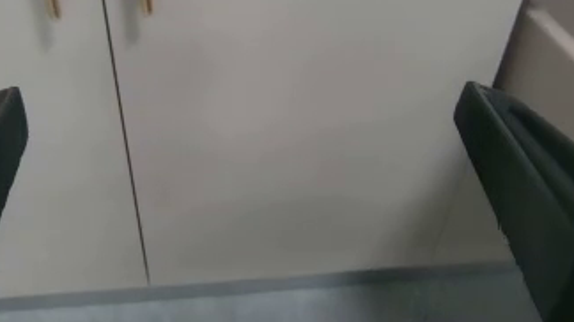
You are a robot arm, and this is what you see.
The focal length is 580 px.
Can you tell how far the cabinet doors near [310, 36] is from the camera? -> 0.548 meters
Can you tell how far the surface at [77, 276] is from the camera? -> 0.721 meters
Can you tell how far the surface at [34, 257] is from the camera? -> 0.674 meters
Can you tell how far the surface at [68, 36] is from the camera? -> 0.482 meters
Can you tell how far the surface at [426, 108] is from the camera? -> 0.652 meters
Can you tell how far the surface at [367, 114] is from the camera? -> 0.636 meters
